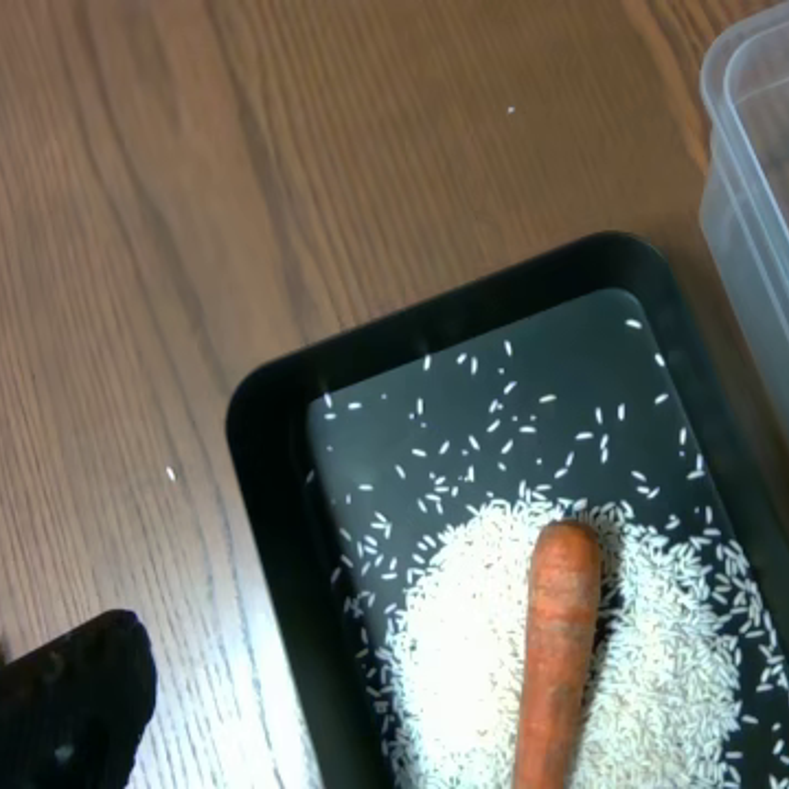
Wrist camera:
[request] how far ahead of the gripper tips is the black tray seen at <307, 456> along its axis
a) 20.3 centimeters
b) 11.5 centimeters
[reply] a
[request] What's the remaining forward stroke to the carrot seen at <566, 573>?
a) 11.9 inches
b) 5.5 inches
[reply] b
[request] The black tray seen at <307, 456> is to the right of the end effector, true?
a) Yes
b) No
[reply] b
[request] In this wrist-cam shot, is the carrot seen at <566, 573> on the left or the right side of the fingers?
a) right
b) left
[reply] a
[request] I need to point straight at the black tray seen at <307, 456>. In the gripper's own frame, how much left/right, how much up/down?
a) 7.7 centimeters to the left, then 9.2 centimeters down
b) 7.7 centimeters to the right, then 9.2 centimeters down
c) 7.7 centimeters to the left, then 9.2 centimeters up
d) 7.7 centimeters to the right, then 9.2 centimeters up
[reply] a
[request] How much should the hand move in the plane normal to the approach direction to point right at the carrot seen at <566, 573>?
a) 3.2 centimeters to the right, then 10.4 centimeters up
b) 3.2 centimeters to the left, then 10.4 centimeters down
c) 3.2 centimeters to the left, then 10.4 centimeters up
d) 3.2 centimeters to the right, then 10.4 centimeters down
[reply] d
